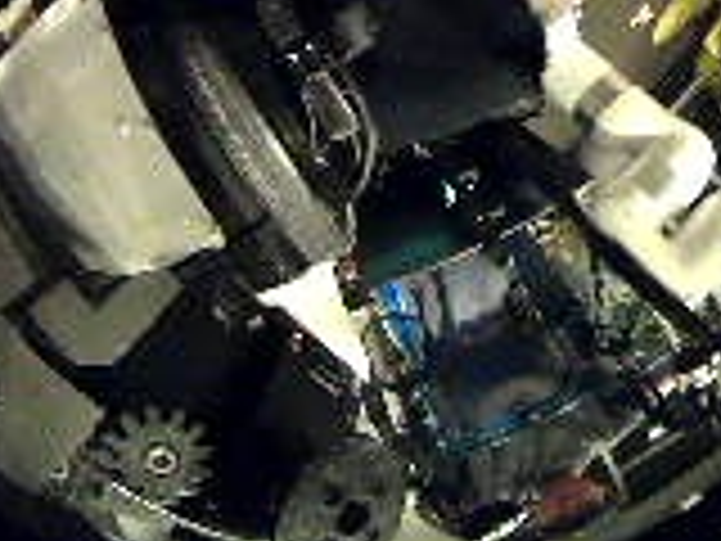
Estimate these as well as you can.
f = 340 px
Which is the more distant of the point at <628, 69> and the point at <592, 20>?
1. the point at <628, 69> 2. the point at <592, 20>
1.
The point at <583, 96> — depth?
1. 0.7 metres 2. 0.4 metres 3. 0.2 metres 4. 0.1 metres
2.
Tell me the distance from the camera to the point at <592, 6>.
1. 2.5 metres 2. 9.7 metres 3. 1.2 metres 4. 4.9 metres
3.
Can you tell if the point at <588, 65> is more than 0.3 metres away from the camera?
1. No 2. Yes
2.
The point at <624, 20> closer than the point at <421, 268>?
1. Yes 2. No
2.
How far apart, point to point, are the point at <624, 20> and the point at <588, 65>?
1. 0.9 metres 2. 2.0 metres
2.
